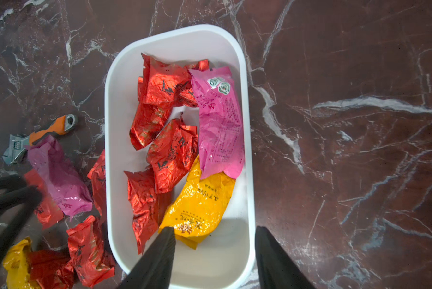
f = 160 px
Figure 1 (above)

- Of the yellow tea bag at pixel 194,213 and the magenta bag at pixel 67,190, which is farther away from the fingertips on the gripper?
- The magenta bag
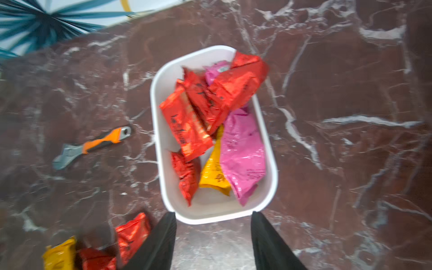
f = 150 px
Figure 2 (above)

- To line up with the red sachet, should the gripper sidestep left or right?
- Right
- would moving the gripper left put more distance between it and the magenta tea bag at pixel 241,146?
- Yes
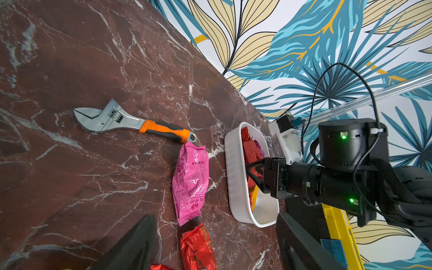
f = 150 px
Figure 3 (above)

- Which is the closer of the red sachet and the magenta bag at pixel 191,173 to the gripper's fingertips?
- The magenta bag
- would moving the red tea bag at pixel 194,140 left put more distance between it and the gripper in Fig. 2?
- Yes
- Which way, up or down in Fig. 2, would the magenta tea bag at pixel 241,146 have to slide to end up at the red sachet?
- Up
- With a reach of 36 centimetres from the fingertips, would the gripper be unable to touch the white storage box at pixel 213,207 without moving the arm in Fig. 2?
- No
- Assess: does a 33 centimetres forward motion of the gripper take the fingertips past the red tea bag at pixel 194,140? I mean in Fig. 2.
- Yes
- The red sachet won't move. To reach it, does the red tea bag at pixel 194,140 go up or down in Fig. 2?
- Up
